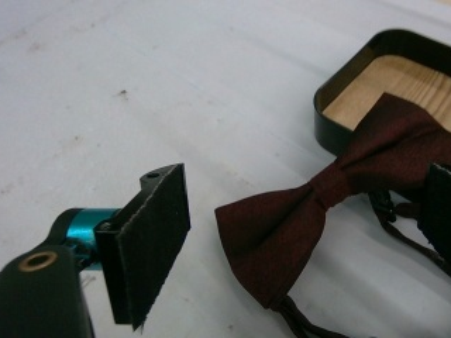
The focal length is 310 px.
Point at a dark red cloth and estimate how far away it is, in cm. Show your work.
Location: (271, 224)
Endpoints: (232, 270), (434, 121)
Size in pixels = √((434 - 232)² + (270 - 121)²) = 251 px
Physical size ≈ 11.8 cm
Distance from the camera = focal length × physical size / size in pixels = 310 × 11.8 / 251 = 14.6 cm
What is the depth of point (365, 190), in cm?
14.2
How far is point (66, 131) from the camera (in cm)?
22.5
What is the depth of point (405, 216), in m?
0.164
